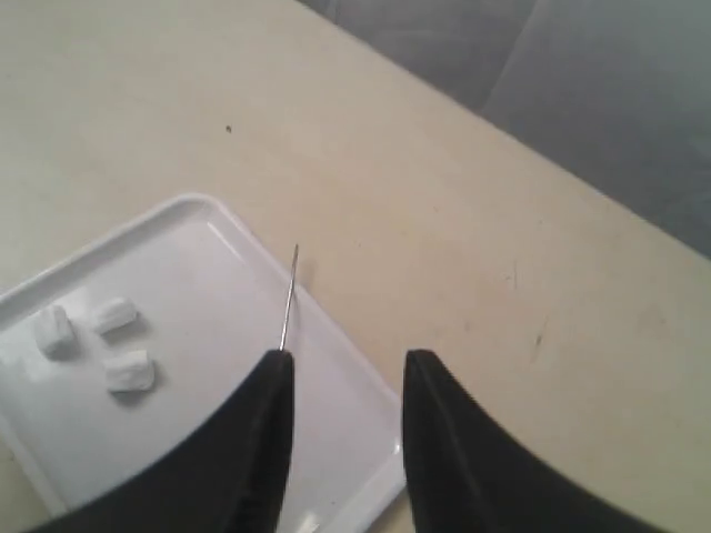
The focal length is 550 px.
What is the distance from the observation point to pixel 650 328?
1.546 ft

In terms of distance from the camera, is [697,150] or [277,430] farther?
[697,150]

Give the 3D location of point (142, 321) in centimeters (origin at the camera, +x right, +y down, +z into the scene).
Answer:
(-14.3, 5.2, 37.3)

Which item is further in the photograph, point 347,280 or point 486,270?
point 486,270

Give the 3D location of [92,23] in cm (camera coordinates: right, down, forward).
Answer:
(-24.6, -20.8, 52.2)

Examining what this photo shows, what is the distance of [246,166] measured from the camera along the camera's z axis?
0.471 meters

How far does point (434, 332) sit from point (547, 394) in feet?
0.313

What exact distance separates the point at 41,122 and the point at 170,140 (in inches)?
3.96

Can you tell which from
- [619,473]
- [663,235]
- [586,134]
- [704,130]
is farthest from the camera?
[586,134]

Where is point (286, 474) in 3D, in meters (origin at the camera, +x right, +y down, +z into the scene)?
(-0.013, 0.045, 0.107)

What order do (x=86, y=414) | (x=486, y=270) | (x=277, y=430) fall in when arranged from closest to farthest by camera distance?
1. (x=277, y=430)
2. (x=86, y=414)
3. (x=486, y=270)

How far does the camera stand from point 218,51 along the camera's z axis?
21.11 inches

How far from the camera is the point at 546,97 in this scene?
65.1 cm

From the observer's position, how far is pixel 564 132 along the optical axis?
0.665 meters

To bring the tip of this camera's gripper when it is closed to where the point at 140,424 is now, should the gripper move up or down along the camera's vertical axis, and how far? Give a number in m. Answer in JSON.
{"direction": "down", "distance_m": 0.079}

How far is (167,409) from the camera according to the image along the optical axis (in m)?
0.347

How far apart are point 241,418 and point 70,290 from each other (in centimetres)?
33.7

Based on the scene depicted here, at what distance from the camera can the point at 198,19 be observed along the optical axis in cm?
55.4

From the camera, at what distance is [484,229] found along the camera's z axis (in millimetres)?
488

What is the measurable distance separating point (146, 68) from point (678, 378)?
0.531 metres

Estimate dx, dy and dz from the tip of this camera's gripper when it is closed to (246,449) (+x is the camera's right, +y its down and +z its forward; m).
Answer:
(-0.015, -0.003, -0.043)

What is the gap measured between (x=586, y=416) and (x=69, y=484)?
351mm

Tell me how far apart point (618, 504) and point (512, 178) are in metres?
0.286

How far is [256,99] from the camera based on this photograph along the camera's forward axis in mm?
513

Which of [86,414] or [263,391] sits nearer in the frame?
[263,391]

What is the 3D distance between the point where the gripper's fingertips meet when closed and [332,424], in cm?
26.4

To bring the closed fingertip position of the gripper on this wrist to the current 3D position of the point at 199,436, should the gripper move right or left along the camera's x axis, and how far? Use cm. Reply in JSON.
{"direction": "left", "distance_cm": 2.2}
